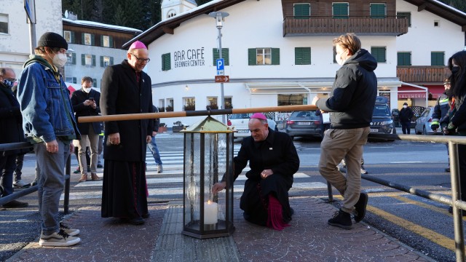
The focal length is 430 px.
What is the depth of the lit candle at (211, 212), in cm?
430.5
